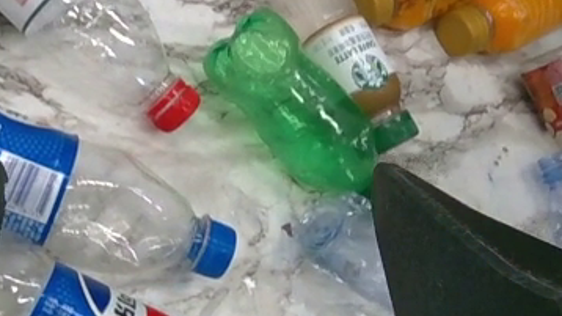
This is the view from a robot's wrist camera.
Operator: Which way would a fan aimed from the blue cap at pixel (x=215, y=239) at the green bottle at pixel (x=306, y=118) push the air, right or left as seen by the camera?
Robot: right
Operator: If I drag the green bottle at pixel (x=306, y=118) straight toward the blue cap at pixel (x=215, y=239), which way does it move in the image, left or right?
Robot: left
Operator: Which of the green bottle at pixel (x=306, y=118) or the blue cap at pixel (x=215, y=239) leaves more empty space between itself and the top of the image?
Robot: the blue cap
